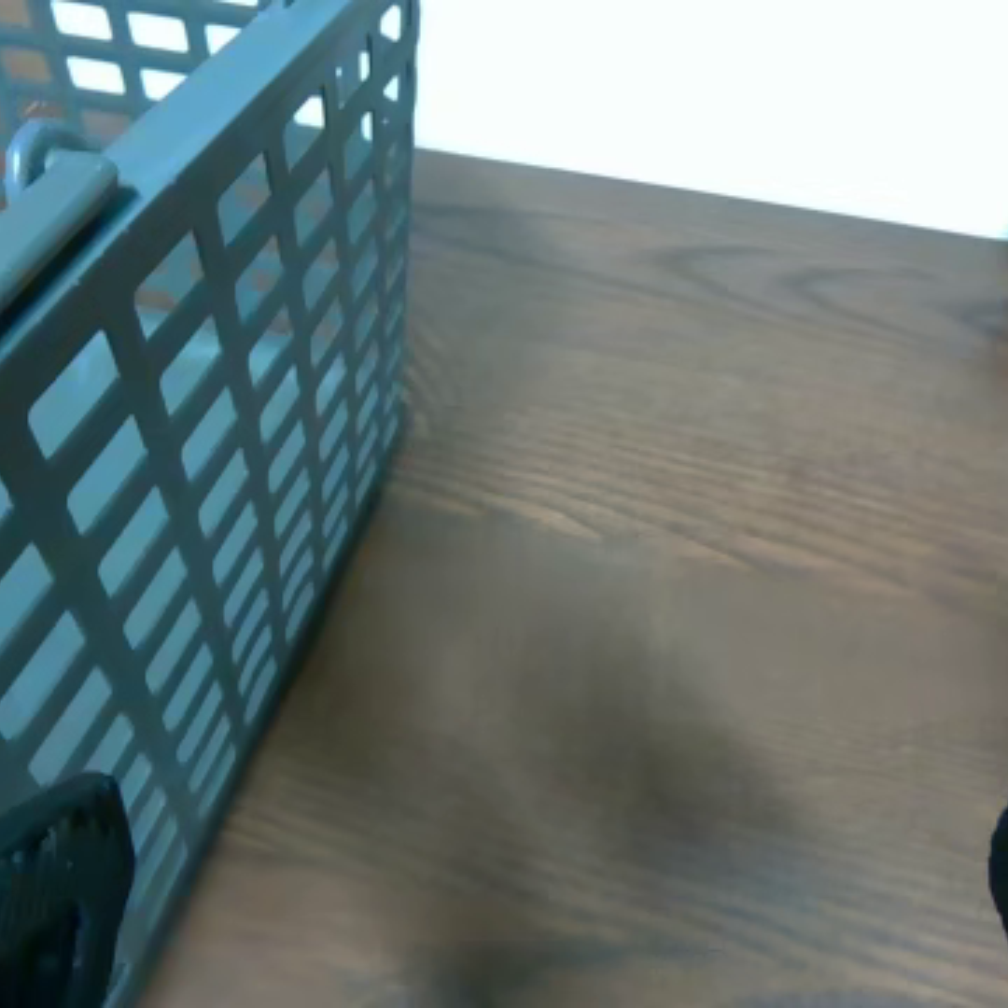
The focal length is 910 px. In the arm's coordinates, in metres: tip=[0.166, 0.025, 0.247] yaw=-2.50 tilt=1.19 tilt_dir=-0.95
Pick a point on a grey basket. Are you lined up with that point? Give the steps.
Grey basket: at (9, 519)
Spot straight below the gripper: below the image
Gap right in the image ≈ -0.094 m
Gap up in the image ≈ 0.064 m
Image right, in the arm's axes = (cos(yaw), sin(yaw)) = (cos(-2.50), sin(-2.50)) = (-0.801, -0.598)
Image up, in the arm's axes = (-sin(yaw), cos(yaw)) = (0.598, -0.801)
Move = gap right × image right + gap up × image up = -0.094 × (-0.801, -0.598) + 0.064 × (0.598, -0.801) = (0.114, 0.005) m
New position = tip + move = (0.166, 0.025) + (0.114, 0.005) = (0.280, 0.030) m
Distance to move = √(0.114² + 0.005²) = 0.114 m
Lined up (within 0.02 m)? 0.114 ≥ 0.02, so no
